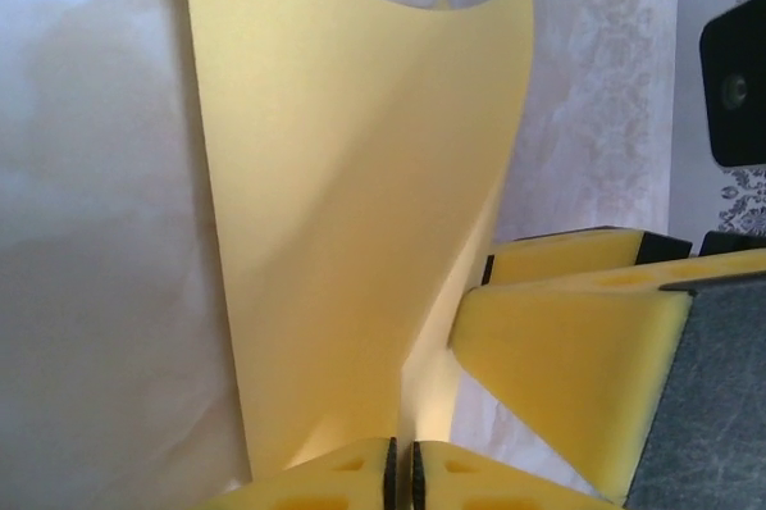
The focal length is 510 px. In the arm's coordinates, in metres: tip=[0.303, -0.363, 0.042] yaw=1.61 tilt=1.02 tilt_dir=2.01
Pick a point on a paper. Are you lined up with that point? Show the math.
Paper: pixel (347, 224)
Where the gripper would land if lowered vertically: (312, 433)
Error right in the picture ≈ 0.011 m
Error up in the picture ≈ 0.044 m
Picture right, in the arm's axes = (cos(yaw), sin(yaw)) = (cos(1.61), sin(1.61)) = (-0.039, 0.999)
Picture up, in the arm's axes = (-sin(yaw), cos(yaw)) = (-0.999, -0.039)
Move = error right × picture right + error up × picture up = 0.011 × (-0.039, 0.999) + 0.044 × (-0.999, -0.039) = (-0.044, 0.009) m
Target = tip + move = (0.303, -0.363) + (-0.044, 0.009) = (0.259, -0.354) m
Distance to move = √((-0.044)² + 0.009²) = 0.045 m
Lined up (within 0.02 m)? 0.045 ≥ 0.02, so no
